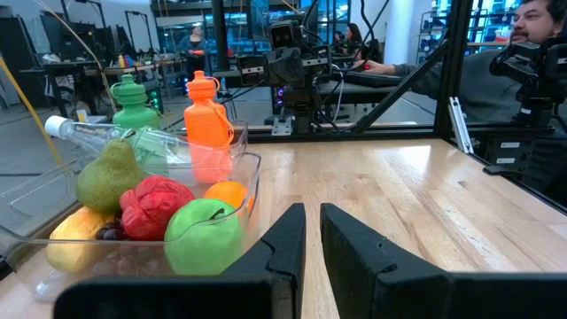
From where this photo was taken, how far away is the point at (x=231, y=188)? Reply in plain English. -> The camera is 14.3 inches from the point at (x=231, y=188).
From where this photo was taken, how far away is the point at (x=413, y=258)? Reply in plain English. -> The camera is 2.5 inches from the point at (x=413, y=258).
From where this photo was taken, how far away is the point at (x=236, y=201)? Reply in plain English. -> The camera is 13.8 inches from the point at (x=236, y=201).
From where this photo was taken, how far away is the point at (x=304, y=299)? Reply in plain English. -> The camera is 11.5 inches from the point at (x=304, y=299).
